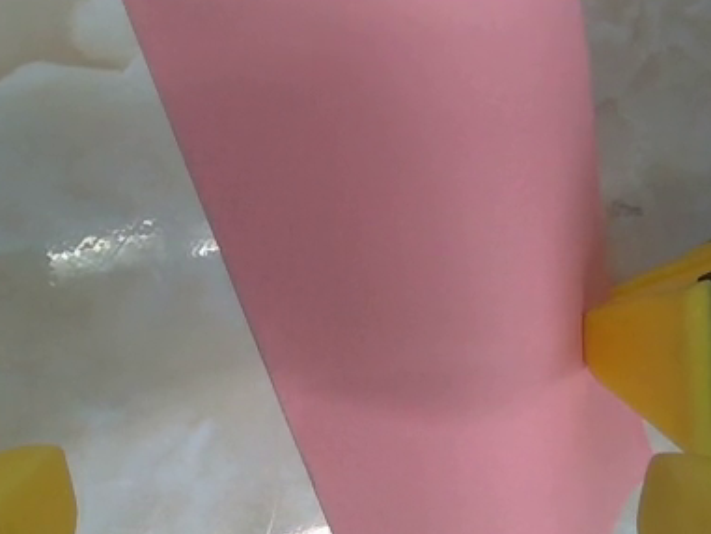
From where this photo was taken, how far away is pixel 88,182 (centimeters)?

approximately 13.9 cm

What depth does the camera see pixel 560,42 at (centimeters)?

approximately 19.3 cm

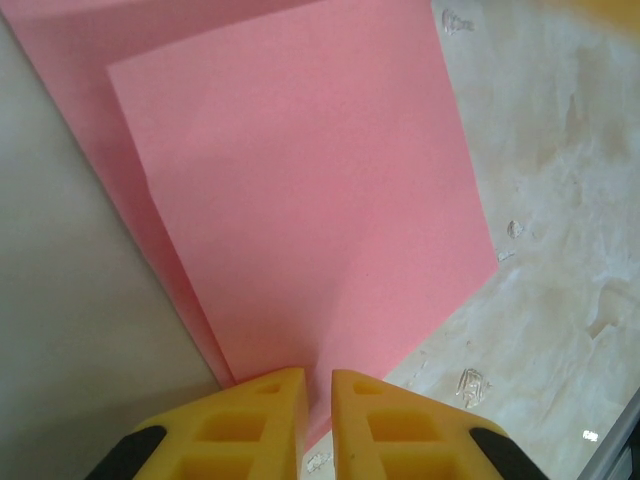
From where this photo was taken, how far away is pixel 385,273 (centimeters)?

approximately 10.6 cm

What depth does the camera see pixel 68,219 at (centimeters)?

approximately 6.5 cm

